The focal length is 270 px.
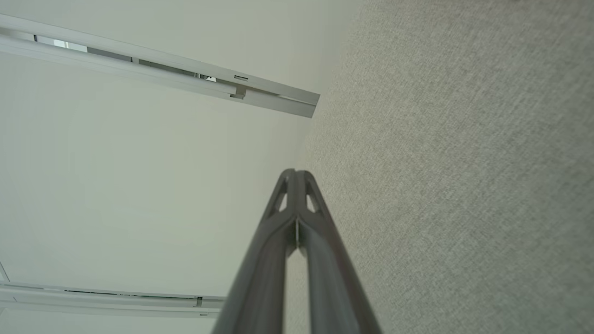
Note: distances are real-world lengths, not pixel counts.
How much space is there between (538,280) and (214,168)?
64.8 centimetres

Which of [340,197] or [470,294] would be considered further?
[340,197]

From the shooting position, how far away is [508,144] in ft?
0.43

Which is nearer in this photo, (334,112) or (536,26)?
(536,26)

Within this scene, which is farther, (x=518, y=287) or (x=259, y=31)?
(x=259, y=31)

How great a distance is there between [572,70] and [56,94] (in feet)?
2.50

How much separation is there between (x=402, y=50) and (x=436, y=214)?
0.14 m

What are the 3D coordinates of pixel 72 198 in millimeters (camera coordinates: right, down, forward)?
(-574, 81, 658)

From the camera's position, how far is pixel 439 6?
189 millimetres

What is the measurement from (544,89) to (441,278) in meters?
0.11

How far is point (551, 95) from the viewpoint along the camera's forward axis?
0.385ft

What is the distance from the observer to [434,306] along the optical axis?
161 millimetres

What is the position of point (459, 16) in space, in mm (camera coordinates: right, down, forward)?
(106, -98, 171)

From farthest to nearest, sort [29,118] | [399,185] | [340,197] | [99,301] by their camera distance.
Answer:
[99,301]
[29,118]
[340,197]
[399,185]

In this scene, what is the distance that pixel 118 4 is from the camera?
18.76 inches

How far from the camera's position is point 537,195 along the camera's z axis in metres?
0.12

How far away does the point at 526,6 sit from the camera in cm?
13.1

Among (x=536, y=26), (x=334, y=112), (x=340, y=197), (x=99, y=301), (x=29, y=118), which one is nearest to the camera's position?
(x=536, y=26)

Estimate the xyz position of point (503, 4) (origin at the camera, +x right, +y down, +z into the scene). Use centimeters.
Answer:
(11.3, -8.9, 14.2)

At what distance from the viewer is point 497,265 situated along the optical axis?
0.13 metres

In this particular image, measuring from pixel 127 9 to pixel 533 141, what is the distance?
63.5cm

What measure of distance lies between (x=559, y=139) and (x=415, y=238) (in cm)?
9.4

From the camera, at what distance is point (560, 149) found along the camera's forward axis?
0.370ft
